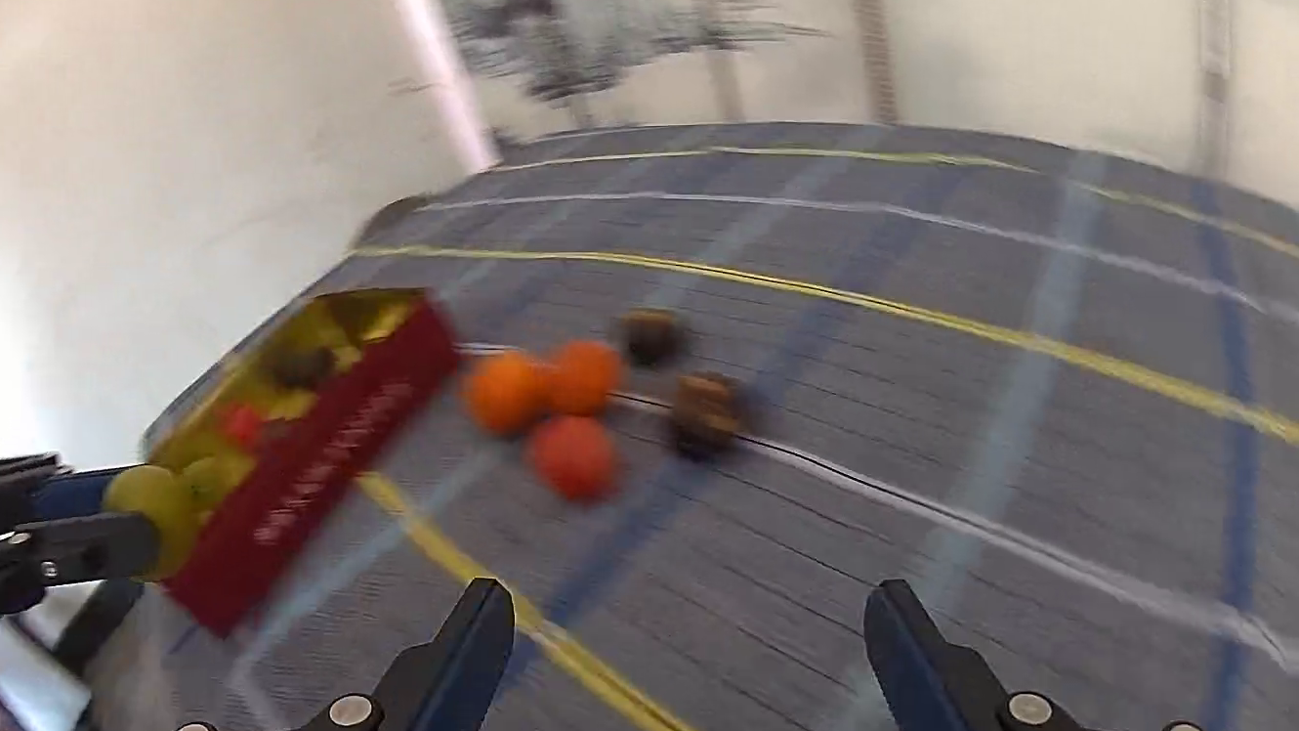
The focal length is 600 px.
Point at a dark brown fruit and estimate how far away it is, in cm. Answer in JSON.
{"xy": [650, 333], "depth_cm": 29.1}
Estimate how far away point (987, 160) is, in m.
0.401
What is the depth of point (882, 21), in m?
0.685
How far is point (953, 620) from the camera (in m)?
0.164
